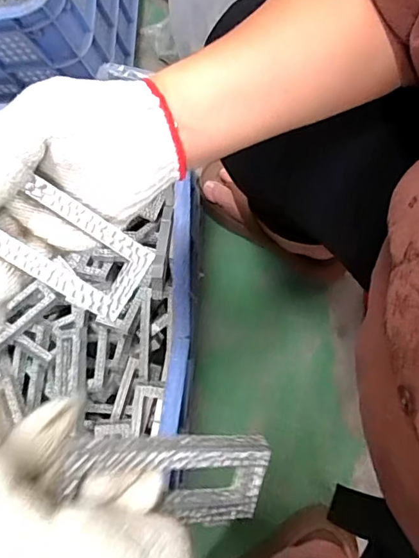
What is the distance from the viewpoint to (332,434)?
29.49 inches

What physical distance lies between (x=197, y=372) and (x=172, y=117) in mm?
541

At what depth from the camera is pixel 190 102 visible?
0.254m

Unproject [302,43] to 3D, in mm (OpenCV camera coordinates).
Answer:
(54, -136, 253)

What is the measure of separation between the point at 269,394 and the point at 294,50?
57.7cm

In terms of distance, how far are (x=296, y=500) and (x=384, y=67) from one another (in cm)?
61.0

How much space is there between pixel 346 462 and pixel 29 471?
0.562 meters

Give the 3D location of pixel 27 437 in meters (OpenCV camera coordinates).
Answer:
(-0.089, 0.072, 0.275)

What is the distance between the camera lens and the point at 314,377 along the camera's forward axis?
29.78 inches

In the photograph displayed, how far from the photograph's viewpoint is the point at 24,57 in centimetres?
60.6

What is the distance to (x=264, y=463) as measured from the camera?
30.3 cm

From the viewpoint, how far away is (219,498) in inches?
12.01

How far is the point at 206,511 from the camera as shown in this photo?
299 mm

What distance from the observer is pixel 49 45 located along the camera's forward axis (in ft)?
1.897

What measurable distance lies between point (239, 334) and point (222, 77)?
1.740ft

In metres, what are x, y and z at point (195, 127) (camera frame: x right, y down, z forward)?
(-0.007, -0.087, 0.259)

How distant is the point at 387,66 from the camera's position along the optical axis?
0.895 ft
